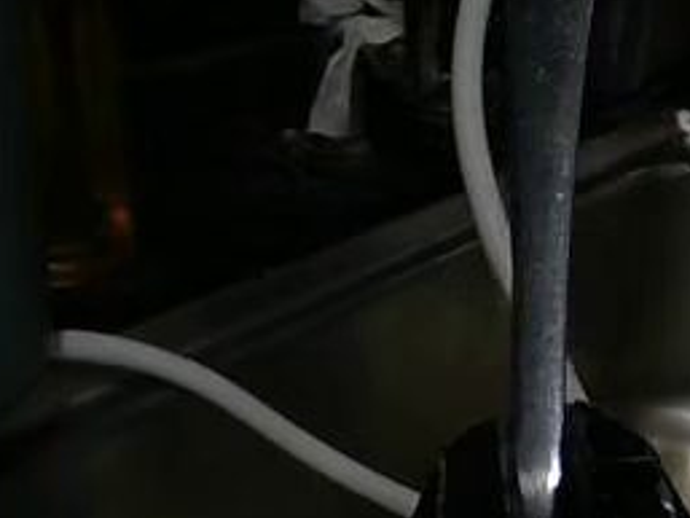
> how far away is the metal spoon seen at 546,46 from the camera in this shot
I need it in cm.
around 9.9 centimetres
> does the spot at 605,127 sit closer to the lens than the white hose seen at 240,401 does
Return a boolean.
false
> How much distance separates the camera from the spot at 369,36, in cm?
around 47.2 centimetres
